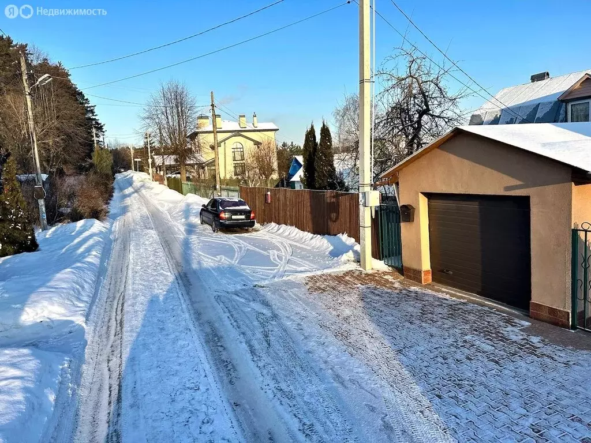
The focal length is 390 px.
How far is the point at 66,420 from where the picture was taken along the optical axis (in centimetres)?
409

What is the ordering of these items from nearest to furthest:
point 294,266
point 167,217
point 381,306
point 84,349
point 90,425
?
1. point 90,425
2. point 84,349
3. point 381,306
4. point 294,266
5. point 167,217

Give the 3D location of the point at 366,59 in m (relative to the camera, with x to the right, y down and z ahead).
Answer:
(1.75, -4.03, 9.56)

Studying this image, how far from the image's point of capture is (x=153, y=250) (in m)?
13.4

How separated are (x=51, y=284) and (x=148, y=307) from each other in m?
2.37

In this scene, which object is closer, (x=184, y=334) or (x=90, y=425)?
(x=90, y=425)

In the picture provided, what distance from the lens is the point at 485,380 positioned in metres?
4.63

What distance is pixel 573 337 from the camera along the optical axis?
5.71 metres

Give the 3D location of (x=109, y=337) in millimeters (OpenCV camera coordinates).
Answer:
(-3019, 1892, 6277)

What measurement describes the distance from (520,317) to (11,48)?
42.2 meters

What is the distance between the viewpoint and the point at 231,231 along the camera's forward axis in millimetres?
17453

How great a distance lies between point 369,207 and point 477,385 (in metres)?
5.92

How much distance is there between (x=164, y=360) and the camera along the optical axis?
5340 millimetres

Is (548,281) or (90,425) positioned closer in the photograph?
(90,425)

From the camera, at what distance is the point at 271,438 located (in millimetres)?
3750

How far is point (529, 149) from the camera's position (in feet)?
20.0

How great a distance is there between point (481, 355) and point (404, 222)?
4.53m

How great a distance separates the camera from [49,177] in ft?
78.8

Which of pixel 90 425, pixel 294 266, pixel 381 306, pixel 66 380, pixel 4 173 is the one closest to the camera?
pixel 90 425

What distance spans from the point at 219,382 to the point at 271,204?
14.6 m

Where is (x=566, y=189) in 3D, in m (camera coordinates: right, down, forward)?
(4.13, -0.49, 5.88)

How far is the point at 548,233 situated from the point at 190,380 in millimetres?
5832

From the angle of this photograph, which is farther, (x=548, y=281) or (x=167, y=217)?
(x=167, y=217)
